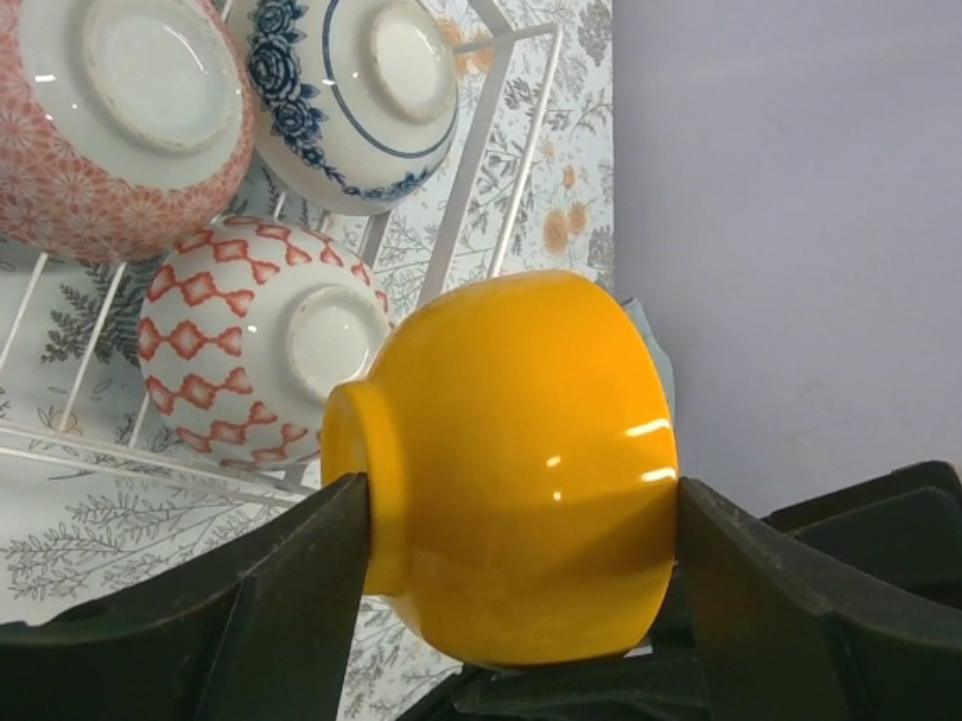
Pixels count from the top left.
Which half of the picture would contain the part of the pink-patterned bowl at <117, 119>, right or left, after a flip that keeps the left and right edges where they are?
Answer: left
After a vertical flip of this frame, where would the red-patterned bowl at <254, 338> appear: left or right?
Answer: left
